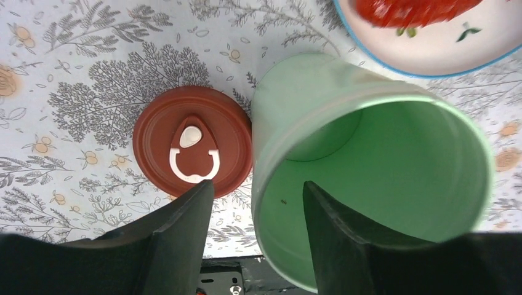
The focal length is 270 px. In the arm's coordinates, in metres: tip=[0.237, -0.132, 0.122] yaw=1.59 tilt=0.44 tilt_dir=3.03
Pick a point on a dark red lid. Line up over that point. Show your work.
Dark red lid: at (192, 128)
Spot straight below the gripper: (258, 183)
Error right in the picture ≈ -0.053 m
Error up in the picture ≈ -0.001 m
Picture right, in the arm's axes = (cos(yaw), sin(yaw)) = (cos(1.59), sin(1.59)) = (-0.019, 1.000)
Picture up, in the arm's axes = (-sin(yaw), cos(yaw)) = (-1.000, -0.019)
Move = error right · picture right + error up · picture up = -0.053 · (-0.019, 1.000) + (-0.001) · (-1.000, -0.019) = (0.002, -0.053) m
Target = tip + move = (0.237, -0.132) + (0.002, -0.053) = (0.239, -0.185) m
Length of the move = √(0.002² + (-0.053)²) = 0.053 m
Lined up to begin with (within 0.02 m)? 0.053 ≥ 0.02, so no
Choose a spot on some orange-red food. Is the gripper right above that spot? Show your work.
Orange-red food: at (390, 13)
Spot straight below the gripper: (258, 183)
Error right in the picture ≈ 0.100 m
Error up in the picture ≈ 0.091 m
Picture right, in the arm's axes = (cos(yaw), sin(yaw)) = (cos(1.59), sin(1.59)) = (-0.019, 1.000)
Picture up, in the arm's axes = (-sin(yaw), cos(yaw)) = (-1.000, -0.019)
Move = error right · picture right + error up · picture up = 0.100 · (-0.019, 1.000) + 0.091 · (-1.000, -0.019) = (-0.093, 0.098) m
Target = tip + move = (0.237, -0.132) + (-0.093, 0.098) = (0.144, -0.034) m
Length of the move = √((-0.093)² + 0.098²) = 0.135 m
Lined up (within 0.02 m)? 0.135 ≥ 0.02, so no
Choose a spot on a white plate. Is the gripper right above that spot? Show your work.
White plate: at (453, 46)
Spot straight below the gripper: (258, 183)
Error right in the picture ≈ 0.173 m
Error up in the picture ≈ 0.068 m
Picture right, in the arm's axes = (cos(yaw), sin(yaw)) = (cos(1.59), sin(1.59)) = (-0.019, 1.000)
Picture up, in the arm's axes = (-sin(yaw), cos(yaw)) = (-1.000, -0.019)
Move = error right · picture right + error up · picture up = 0.173 · (-0.019, 1.000) + 0.068 · (-1.000, -0.019) = (-0.071, 0.172) m
Target = tip + move = (0.237, -0.132) + (-0.071, 0.172) = (0.166, 0.040) m
Length of the move = √((-0.071)² + 0.172²) = 0.186 m
Lined up (within 0.02 m)? 0.186 ≥ 0.02, so no
